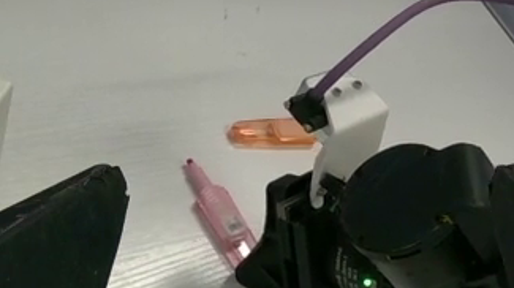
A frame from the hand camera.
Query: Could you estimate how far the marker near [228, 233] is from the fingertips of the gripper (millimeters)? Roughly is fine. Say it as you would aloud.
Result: Three hundred forty-five millimetres.
